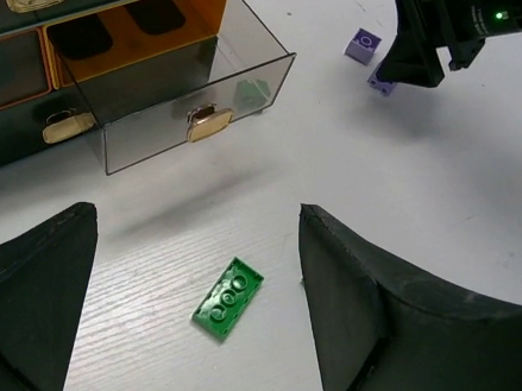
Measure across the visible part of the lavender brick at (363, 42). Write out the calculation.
Real span ≈ 3.6 cm
Opposite edges: (355, 60), (369, 33)
Span in pixels = √((369 - 355)² + (60 - 33)²) = 30 px
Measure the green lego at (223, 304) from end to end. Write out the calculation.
Real span ≈ 6.4 cm
Opposite edges: (206, 329), (250, 268)
Span in pixels = √((250 - 206)² + (329 - 268)²) = 75 px
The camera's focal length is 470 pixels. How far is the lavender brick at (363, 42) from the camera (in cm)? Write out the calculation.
Depth = focal length · real span / span in pixels = 470 · 3.6 / 30 = 56.4 cm
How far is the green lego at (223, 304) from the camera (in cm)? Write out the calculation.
Depth = focal length · real span / span in pixels = 470 · 6.4 / 75 = 40.1 cm
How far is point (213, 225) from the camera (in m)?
0.43
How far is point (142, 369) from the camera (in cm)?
36.2
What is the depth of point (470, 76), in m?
0.60
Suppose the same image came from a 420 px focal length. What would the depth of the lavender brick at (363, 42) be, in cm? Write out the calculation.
Depth = focal length · real span / span in pixels = 420 · 3.6 / 30 = 50.4 cm
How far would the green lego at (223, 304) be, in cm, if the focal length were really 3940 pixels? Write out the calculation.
Depth = focal length · real span / span in pixels = 3940 · 6.4 / 75 = 336.2 cm
